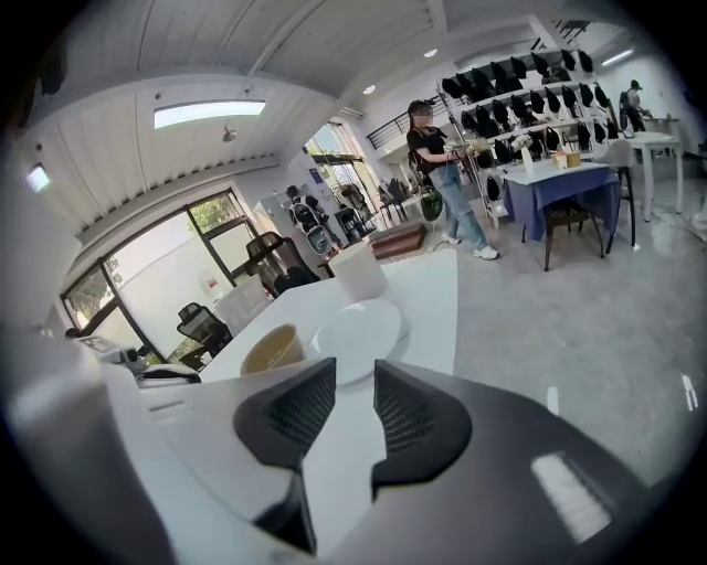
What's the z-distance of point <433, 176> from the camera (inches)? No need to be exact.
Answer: Seen from the camera, point <433, 176> lies at a depth of 53 in.
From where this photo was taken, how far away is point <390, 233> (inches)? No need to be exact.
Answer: Seen from the camera, point <390, 233> lies at a depth of 116 in.
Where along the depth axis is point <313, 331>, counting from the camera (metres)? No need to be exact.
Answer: Looking through the camera, point <313, 331> is about 0.31 m away.
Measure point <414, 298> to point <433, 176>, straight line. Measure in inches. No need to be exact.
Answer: Going straight from point <414, 298> to point <433, 176> covers 64 in.
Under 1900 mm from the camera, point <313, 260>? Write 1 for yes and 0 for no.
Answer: 0
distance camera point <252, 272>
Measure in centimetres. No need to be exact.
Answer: The range from the camera to point <252, 272> is 132 cm.
